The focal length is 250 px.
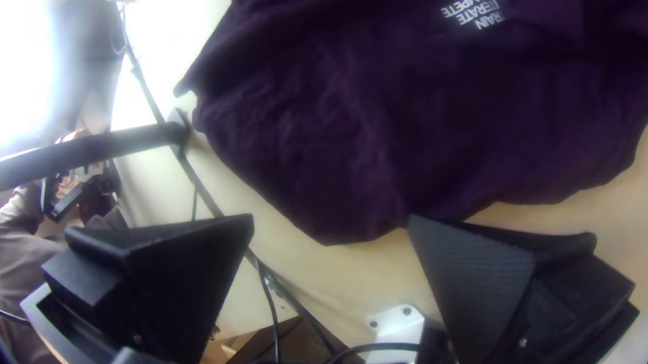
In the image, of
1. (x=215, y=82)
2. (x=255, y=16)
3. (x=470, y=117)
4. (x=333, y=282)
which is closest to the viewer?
(x=470, y=117)

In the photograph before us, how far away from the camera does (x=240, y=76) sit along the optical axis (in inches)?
7.32

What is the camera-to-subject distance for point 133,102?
1.034ft

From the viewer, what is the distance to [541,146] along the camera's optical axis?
0.11 metres

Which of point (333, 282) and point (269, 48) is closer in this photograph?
point (269, 48)

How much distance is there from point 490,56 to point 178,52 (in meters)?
0.31

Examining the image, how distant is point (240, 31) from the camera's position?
0.16 meters

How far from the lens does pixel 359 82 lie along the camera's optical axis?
0.506 ft

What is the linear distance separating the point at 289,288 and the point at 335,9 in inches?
10.25

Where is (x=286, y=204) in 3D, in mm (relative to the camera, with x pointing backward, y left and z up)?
(-196, 30, -18)

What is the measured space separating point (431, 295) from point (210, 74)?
0.26 metres

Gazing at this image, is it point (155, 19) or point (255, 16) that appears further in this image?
point (155, 19)

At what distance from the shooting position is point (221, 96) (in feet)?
0.65

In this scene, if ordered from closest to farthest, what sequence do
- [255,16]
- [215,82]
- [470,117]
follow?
[470,117] < [255,16] < [215,82]

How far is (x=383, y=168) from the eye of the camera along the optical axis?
0.16 m

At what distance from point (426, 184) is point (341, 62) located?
0.10 meters

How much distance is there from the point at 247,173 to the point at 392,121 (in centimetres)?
12.2

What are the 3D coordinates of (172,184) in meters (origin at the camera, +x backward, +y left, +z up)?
(-0.302, 0.208, -0.009)

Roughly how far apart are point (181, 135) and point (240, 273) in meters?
0.18

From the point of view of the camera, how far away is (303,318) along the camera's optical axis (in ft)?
0.83

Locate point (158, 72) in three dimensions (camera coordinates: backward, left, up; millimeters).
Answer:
(-261, 225, 140)

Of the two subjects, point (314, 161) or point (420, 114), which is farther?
point (314, 161)

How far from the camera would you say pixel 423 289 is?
0.606 ft
